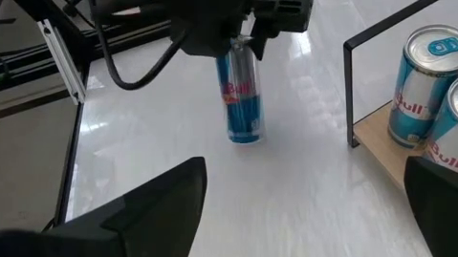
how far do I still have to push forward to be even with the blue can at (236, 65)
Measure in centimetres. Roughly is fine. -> 26 centimetres
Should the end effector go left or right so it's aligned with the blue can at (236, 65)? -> left
